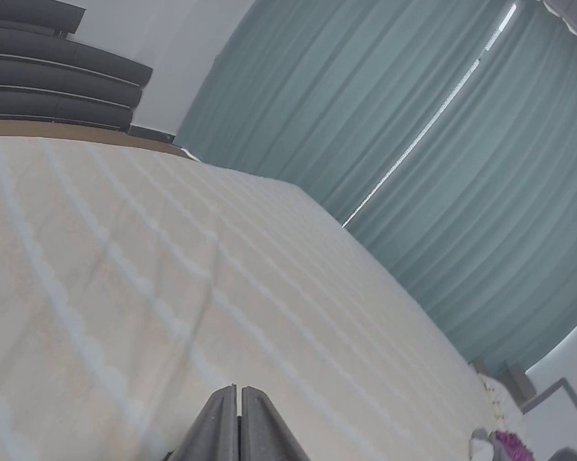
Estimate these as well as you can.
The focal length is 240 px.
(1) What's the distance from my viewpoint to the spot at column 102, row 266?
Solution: About 17.5 centimetres.
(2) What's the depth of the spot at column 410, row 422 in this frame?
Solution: About 29.6 centimetres.
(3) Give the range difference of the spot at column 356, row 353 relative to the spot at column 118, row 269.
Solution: About 16.4 centimetres.
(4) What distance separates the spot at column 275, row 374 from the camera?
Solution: About 21.4 centimetres.
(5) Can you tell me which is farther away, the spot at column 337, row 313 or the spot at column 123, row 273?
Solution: The spot at column 337, row 313.
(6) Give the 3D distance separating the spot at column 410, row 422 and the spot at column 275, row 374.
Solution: About 28.8 centimetres.
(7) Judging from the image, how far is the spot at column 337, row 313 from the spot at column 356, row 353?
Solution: About 8.4 centimetres.
